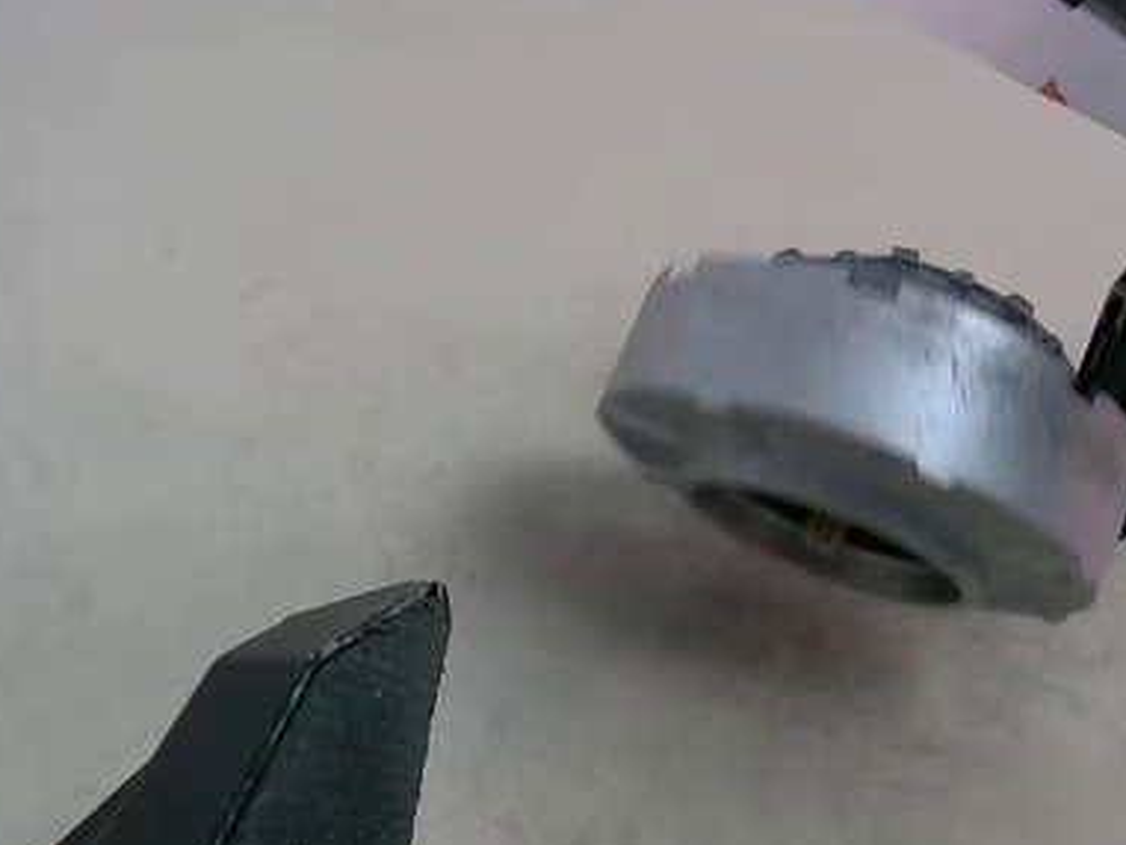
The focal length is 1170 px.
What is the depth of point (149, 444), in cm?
23.1
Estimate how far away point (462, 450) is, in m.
0.258
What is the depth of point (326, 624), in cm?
8.6
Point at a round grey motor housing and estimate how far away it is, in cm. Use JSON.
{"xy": [879, 418], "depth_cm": 16.7}
